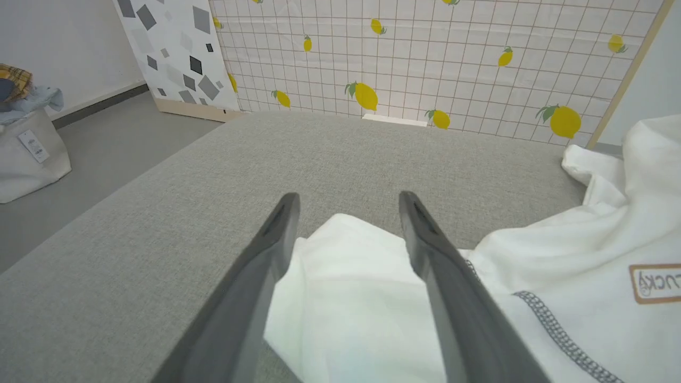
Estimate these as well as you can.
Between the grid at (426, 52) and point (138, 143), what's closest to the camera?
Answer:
grid at (426, 52)
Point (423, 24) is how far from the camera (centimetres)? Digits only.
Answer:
71.8
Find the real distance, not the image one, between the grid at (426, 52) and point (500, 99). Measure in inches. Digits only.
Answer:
10.1
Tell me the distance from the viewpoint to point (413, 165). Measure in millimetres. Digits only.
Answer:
284
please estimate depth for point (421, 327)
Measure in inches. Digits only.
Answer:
5.8
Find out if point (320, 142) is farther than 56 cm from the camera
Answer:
No.
